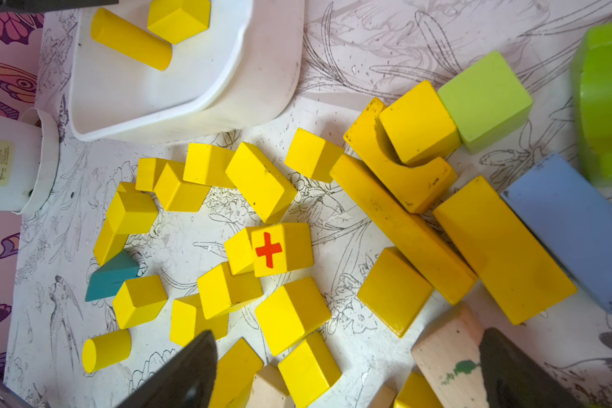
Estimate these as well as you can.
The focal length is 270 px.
> To carry the blue block seen at (609, 256) over to the red cross, should the arm head toward the left side of the frame?
Yes.
> In a horizontally flipped copy of this photo, which side would the yellow cube seen at (179, 12) be on compared with the blue block seen at (609, 256), left or right?
Right.
> Between the red cross and the yellow block seen at (430, 254), which has the smaller pixel column number, counting from the image's left edge: the red cross or the yellow block seen at (430, 254)?
The red cross.
> Listing them right to left as the camera sees them, which should I name first, the yellow cube seen at (179, 12) or the yellow block seen at (430, 254)?
The yellow block.
> Would the camera flash's light be stronger by the time it reached the red cross than at the blue block seen at (609, 256)?
No.
> Suppose the blue block seen at (609, 256) and the yellow cube seen at (179, 12) were shifted, keeping their distances from the camera, so it looked straight through both. Which would be at the back, the yellow cube seen at (179, 12) or the blue block seen at (609, 256)?
The yellow cube.
